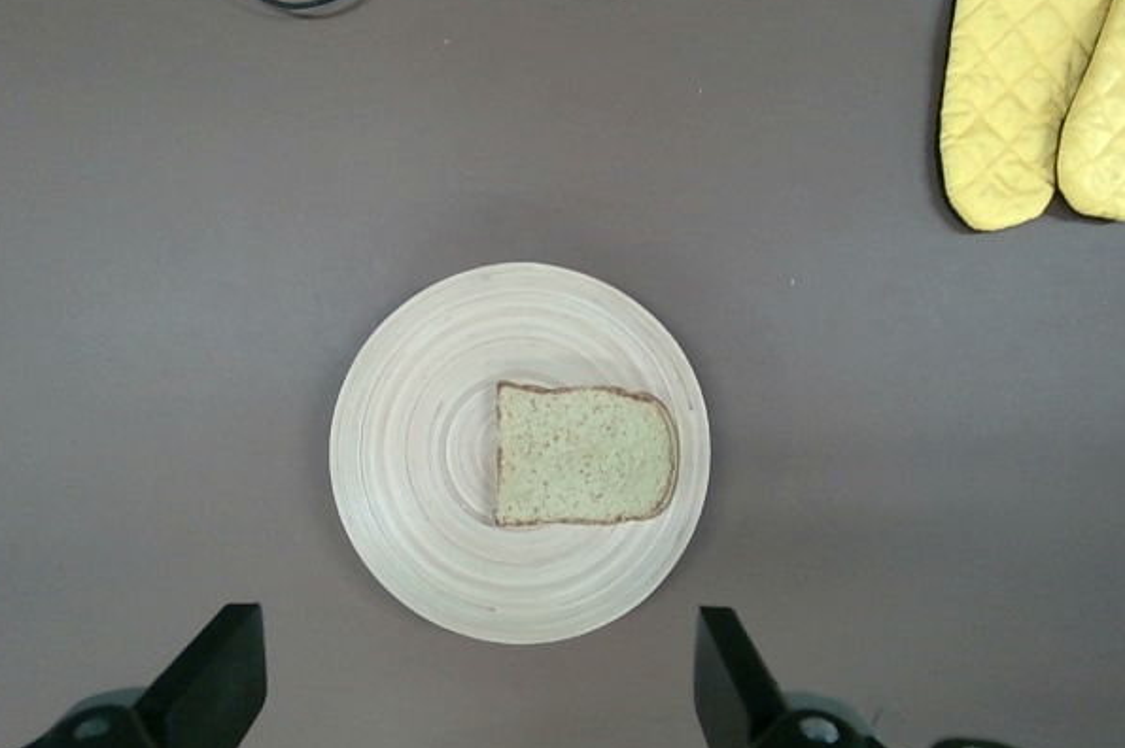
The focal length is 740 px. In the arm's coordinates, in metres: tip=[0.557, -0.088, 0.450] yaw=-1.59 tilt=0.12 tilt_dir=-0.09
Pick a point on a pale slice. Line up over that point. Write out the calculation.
Pale slice: at (585, 450)
Where the gripper would land: (510, 468)
Offset right in the image ≈ 0.060 m
Offset up in the image ≈ 0.013 m
Image right, in the arm's axes = (cos(yaw), sin(yaw)) = (cos(-1.59), sin(-1.59)) = (-0.019, -1.000)
Image up, in the arm's axes = (-sin(yaw), cos(yaw)) = (1.000, -0.019)
Move = offset right × image right + offset up × image up = 0.060 × (-0.019, -1.000) + 0.013 × (1.000, -0.019) = (0.012, -0.060) m
New position = tip + move = (0.557, -0.088) + (0.012, -0.060) = (0.569, -0.148) m
Distance to move = √(0.012² + (-0.060)²) = 0.061 m
Lined up already (within 0.02 m)? 0.061 ≥ 0.02, so no
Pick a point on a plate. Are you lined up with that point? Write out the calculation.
Plate: at (413, 429)
Where the gripper would land: (510, 468)
Offset right in the image ≈ -0.079 m
Offset up in the image ≈ 0.031 m
Image right, in the arm's axes = (cos(yaw), sin(yaw)) = (cos(-1.59), sin(-1.59)) = (-0.019, -1.000)
Image up, in the arm's axes = (-sin(yaw), cos(yaw)) = (1.000, -0.019)
Move = offset right × image right + offset up × image up = -0.079 × (-0.019, -1.000) + 0.031 × (1.000, -0.019) = (0.033, 0.078) m
New position = tip + move = (0.557, -0.088) + (0.033, 0.078) = (0.590, -0.010) m
Distance to move = √(0.033² + 0.078²) = 0.085 m
Lined up (within 0.02 m)? 0.085 ≥ 0.02, so no
